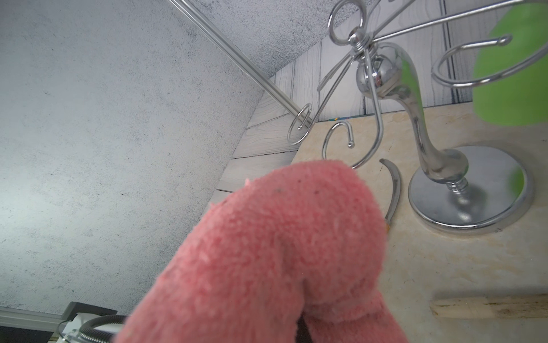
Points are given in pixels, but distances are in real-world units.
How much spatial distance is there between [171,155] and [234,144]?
21.9cm

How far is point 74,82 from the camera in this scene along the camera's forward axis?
0.522m

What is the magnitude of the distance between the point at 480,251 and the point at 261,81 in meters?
0.698

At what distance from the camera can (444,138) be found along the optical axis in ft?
1.237

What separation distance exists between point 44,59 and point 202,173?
471mm

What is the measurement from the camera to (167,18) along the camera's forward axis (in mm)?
580

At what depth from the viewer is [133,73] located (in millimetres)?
570

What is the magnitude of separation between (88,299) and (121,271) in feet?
0.387

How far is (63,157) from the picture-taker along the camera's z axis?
54.0 cm

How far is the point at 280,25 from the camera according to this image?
487 mm

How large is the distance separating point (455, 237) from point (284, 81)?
2.002 feet

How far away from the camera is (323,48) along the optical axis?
1.574 feet

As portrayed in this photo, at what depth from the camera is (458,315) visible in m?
0.253

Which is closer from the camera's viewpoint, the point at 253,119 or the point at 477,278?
the point at 477,278

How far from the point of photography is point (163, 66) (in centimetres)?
59.8

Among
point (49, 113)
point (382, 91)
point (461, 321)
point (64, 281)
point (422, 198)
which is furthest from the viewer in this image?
point (64, 281)

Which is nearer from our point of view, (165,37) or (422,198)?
(422,198)

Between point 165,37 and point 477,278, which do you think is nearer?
point 477,278

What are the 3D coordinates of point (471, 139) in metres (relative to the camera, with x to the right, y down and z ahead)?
(0.358, -0.073, 0.342)

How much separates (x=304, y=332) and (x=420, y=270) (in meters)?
0.347

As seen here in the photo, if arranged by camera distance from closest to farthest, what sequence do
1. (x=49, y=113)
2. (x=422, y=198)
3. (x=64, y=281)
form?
(x=422, y=198) → (x=49, y=113) → (x=64, y=281)

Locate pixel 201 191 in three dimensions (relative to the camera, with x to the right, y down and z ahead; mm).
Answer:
(-257, 33, 717)

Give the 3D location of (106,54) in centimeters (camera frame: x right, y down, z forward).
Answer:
(-46.1, -33.5, 53.9)
